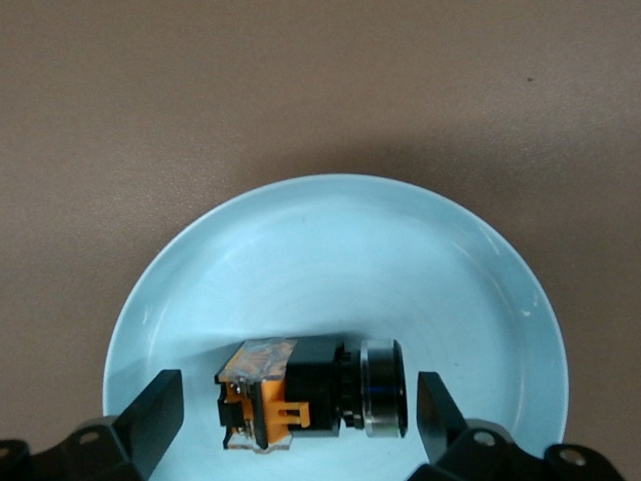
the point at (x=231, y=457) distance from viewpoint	174 mm
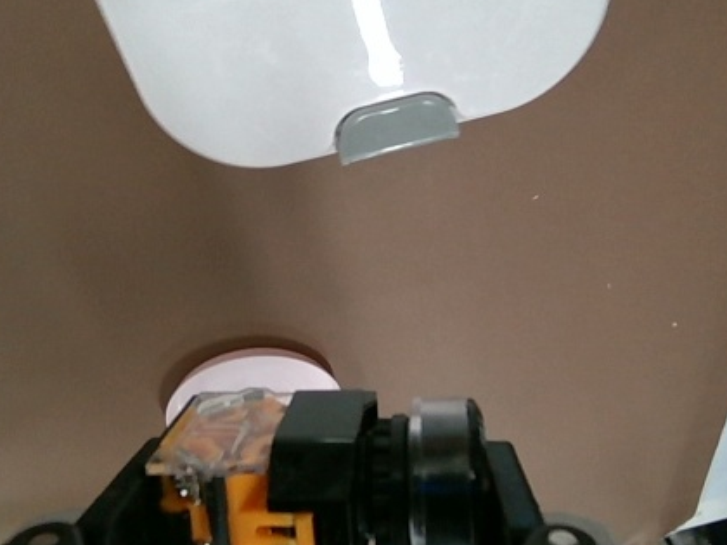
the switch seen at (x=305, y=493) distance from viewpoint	124 mm
